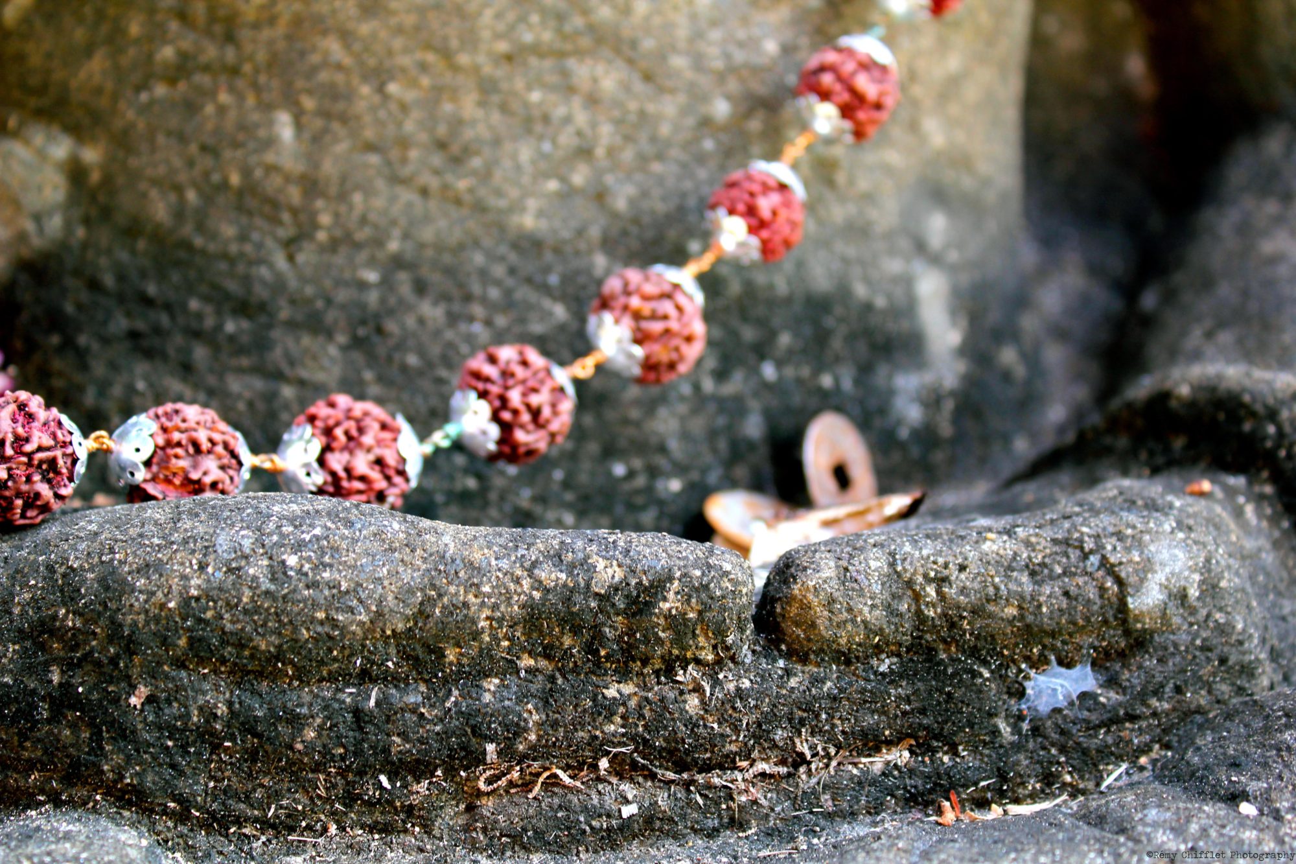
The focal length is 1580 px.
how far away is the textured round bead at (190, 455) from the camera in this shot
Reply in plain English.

Its depth is about 28.5 centimeters.

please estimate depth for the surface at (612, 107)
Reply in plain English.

The surface at (612, 107) sits about 33.9 centimeters away.

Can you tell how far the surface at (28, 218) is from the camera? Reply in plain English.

Close to 34.3 centimeters.

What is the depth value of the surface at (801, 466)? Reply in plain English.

The camera is 36.7 centimeters from the surface at (801, 466).

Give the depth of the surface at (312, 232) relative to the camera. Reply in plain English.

Depth: 33.1 centimeters.

